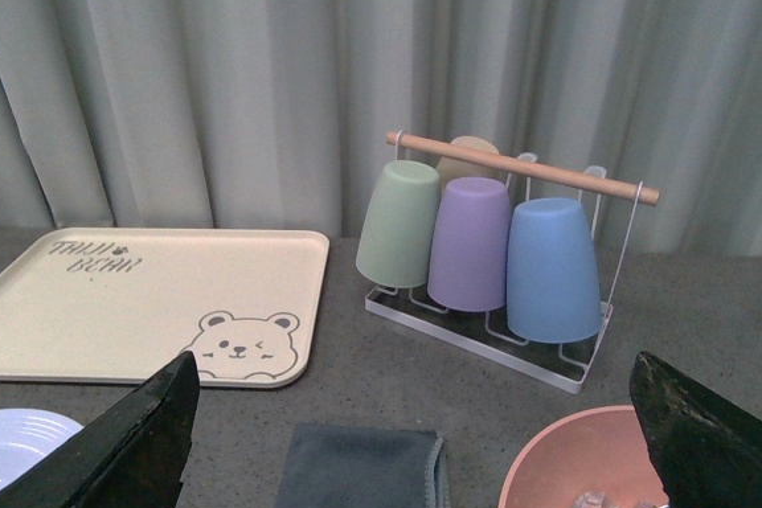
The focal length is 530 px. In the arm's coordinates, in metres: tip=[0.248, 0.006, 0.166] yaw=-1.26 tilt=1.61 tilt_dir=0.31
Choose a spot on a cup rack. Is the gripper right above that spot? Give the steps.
Cup rack: pixel (531, 168)
Spot straight below the gripper: below the image
Error right in the image: about 0.139 m
Error up in the image: about 0.369 m
Image right, in the arm's axes = (cos(yaw), sin(yaw)) = (cos(-1.26), sin(-1.26)) = (0.306, -0.952)
Image up, in the arm's axes = (-sin(yaw), cos(yaw)) = (0.952, 0.306)
Move = error right * image right + error up * image up = 0.139 * (0.306, -0.952) + 0.369 * (0.952, 0.306) = (0.394, -0.019) m
Target = tip + move = (0.248, 0.006) + (0.394, -0.019) = (0.642, -0.013) m
Distance to move = sqrt(0.394^2 + (-0.019)^2) = 0.394 m
Lined up (within 0.02 m)? 0.394 >= 0.02, so no
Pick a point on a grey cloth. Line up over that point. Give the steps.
Grey cloth: pixel (361, 494)
Spot straight below the gripper: below the image
Error right in the image: about -0.016 m
Error up in the image: about 0.170 m
Image right, in the arm's axes = (cos(yaw), sin(yaw)) = (cos(-1.26), sin(-1.26)) = (0.306, -0.952)
Image up, in the arm's axes = (-sin(yaw), cos(yaw)) = (0.952, 0.306)
Move = error right * image right + error up * image up = -0.016 * (0.306, -0.952) + 0.170 * (0.952, 0.306) = (0.157, 0.067) m
Target = tip + move = (0.248, 0.006) + (0.157, 0.067) = (0.405, 0.073) m
Distance to move = sqrt(0.157^2 + 0.067^2) = 0.171 m
Lined up to begin with (within 0.02 m)? 0.171 >= 0.02, so no
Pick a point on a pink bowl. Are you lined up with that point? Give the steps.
Pink bowl: pixel (586, 480)
Spot straight below the gripper: below the image
Error right in the image: about 0.128 m
Error up in the image: about 0.148 m
Image right, in the arm's axes = (cos(yaw), sin(yaw)) = (cos(-1.26), sin(-1.26)) = (0.306, -0.952)
Image up, in the arm's axes = (-sin(yaw), cos(yaw)) = (0.952, 0.306)
Move = error right * image right + error up * image up = 0.128 * (0.306, -0.952) + 0.148 * (0.952, 0.306) = (0.180, -0.077) m
Target = tip + move = (0.248, 0.006) + (0.180, -0.077) = (0.428, -0.071) m
Distance to move = sqrt(0.180^2 + (-0.077)^2) = 0.196 m
Lined up (within 0.02 m)? 0.196 >= 0.02, so no
